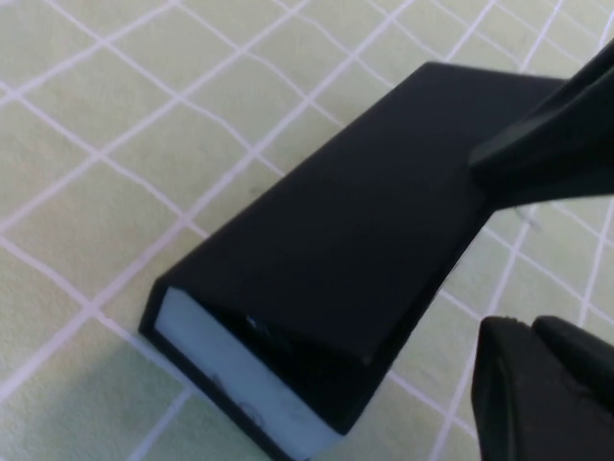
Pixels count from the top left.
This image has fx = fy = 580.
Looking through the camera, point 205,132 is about 23.5cm away.
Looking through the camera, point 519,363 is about 8.8cm away.
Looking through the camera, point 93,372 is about 17.1cm away.
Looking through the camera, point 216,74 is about 25.5cm away.
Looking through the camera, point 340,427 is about 14.5cm away.
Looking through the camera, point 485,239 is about 25.6cm away.
